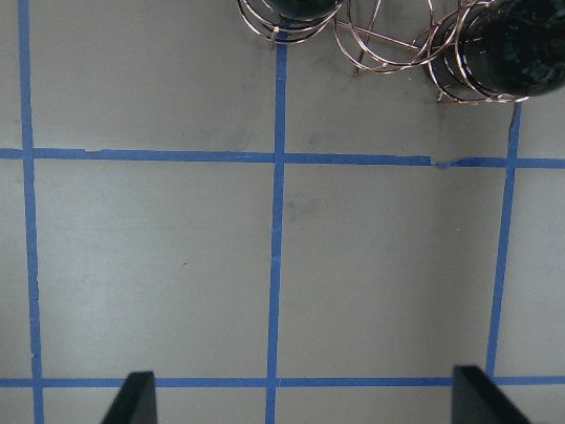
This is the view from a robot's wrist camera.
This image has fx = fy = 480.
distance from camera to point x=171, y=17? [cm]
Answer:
44.6 centimetres.
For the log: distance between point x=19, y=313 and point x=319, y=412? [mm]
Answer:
330 millimetres.
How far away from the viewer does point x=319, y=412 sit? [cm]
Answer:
53.2 centimetres.
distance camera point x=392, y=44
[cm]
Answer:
46.7 centimetres.
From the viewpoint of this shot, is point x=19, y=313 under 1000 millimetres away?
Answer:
Yep.
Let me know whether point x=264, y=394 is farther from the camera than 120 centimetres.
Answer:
Nope.
